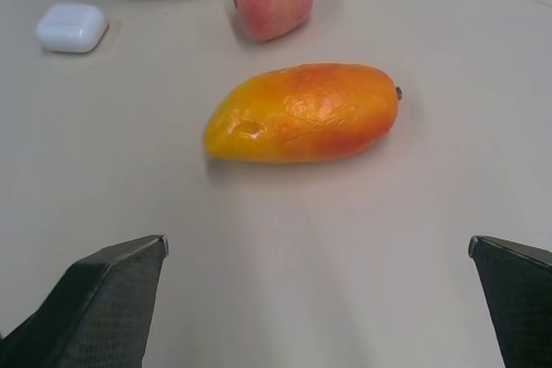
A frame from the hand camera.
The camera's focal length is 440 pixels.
Operator: The mango near (309, 113) — depth? In cm, please.
Robot: 22.9
Operator: need width of the mango near (309, 113)
In cm, please.
Robot: 5.4
Operator: real length of the mango near (309, 113)? In cm, please.
Robot: 9.9
